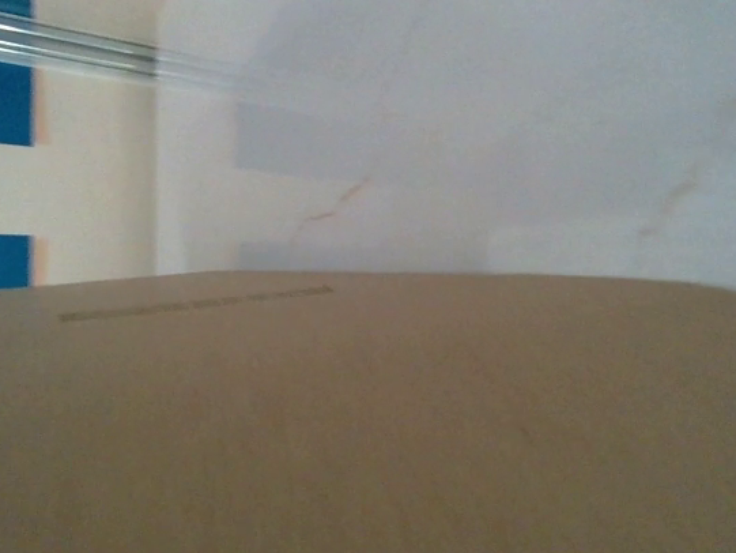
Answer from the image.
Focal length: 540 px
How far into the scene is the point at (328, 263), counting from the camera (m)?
0.245m, roughly.
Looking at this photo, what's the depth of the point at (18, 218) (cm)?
Looks like 61.5cm.
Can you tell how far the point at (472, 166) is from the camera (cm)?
That's 16.4cm.
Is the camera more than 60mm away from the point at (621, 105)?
yes
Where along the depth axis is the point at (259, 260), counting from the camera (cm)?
Estimated at 32.1cm.
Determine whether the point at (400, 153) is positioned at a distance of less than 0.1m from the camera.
no
